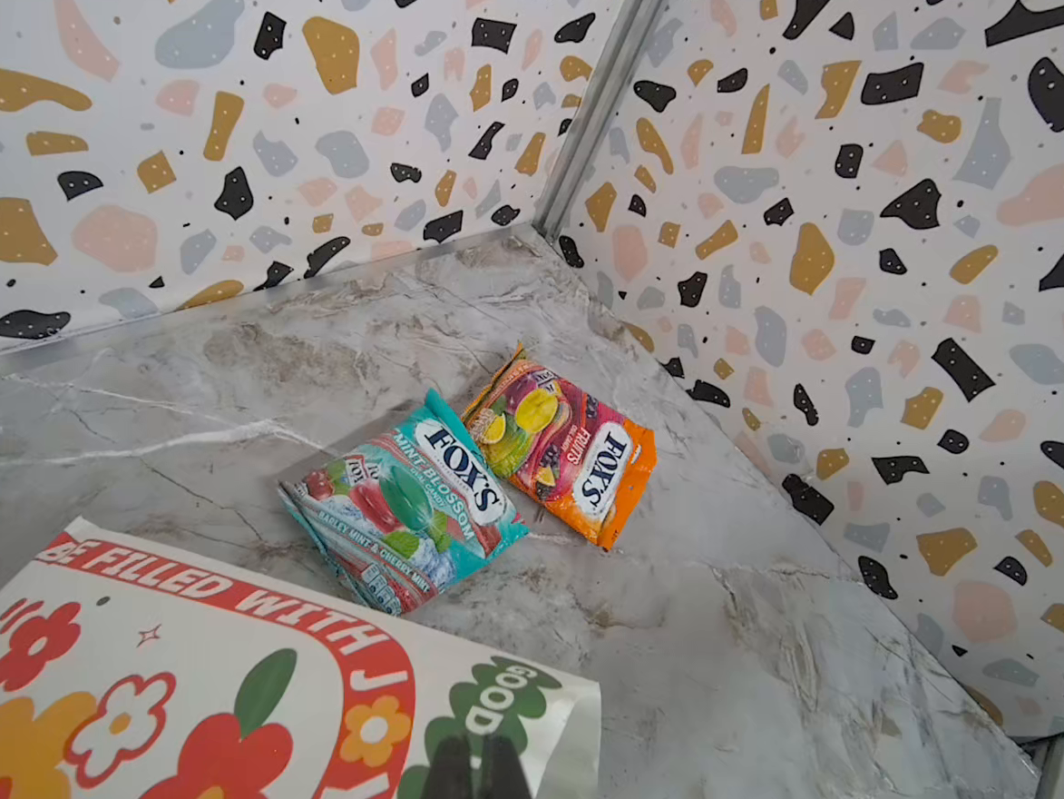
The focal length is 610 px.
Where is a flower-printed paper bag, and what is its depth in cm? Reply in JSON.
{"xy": [147, 766], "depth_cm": 16.6}
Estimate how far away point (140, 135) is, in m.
0.42
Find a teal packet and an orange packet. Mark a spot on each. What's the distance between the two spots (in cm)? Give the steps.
Teal packet: pixel (407, 512), depth ~ 43.1 cm
Orange packet: pixel (552, 440), depth ~ 51.9 cm
Difference across the image ~ 12.1 cm
Depth difference = 51.9 - 43.1 = 8.8 cm
Distance = sqrt(difference across the image**2 + depth difference**2) = sqrt(12.1**2 + 8.8**2) = 15.0 cm
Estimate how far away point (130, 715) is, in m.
0.18
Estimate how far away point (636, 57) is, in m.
0.66
